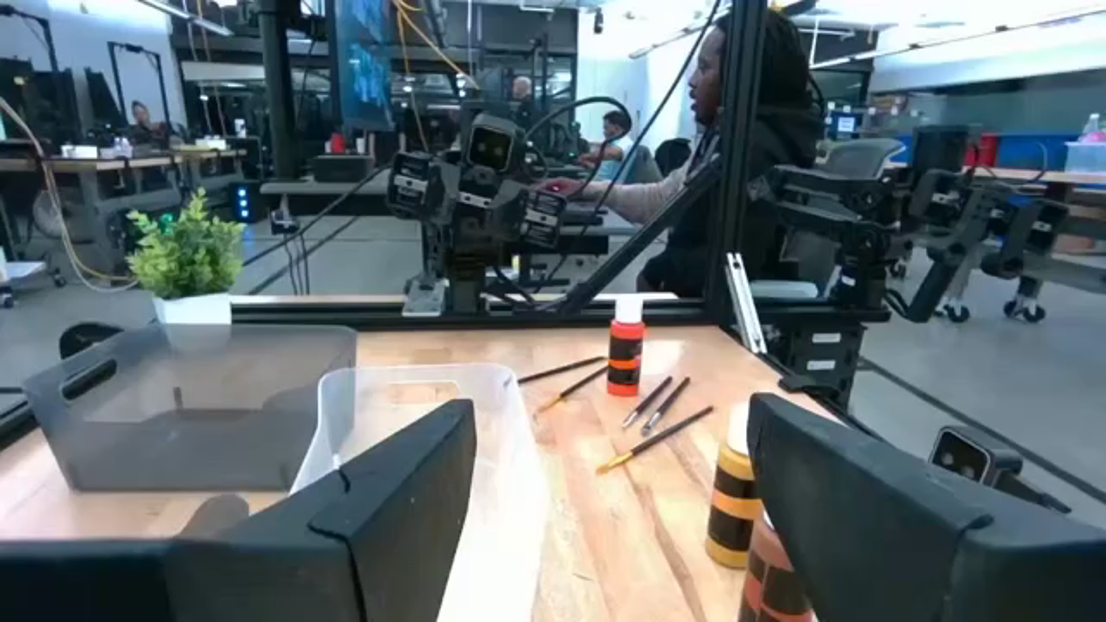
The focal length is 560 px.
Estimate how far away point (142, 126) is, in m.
4.053
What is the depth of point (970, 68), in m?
4.024
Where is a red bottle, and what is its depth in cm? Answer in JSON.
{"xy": [628, 327], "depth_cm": 55.3}
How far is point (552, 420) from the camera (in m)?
0.520
